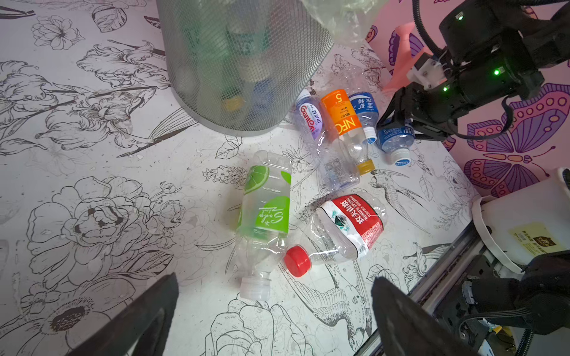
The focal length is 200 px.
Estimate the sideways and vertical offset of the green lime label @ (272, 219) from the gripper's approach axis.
0.4 cm left, 5.7 cm down

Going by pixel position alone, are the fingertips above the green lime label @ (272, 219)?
no

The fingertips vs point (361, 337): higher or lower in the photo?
higher

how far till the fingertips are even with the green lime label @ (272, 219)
11.9 cm

